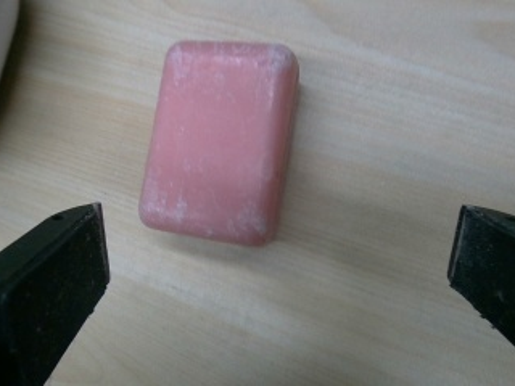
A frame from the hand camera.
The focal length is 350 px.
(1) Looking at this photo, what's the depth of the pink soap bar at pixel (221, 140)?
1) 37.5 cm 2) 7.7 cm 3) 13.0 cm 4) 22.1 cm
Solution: 3
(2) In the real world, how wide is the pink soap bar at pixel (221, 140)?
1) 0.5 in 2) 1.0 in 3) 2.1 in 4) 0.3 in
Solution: 3
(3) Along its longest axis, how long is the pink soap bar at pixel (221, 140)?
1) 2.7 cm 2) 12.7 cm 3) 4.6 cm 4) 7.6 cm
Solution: 4
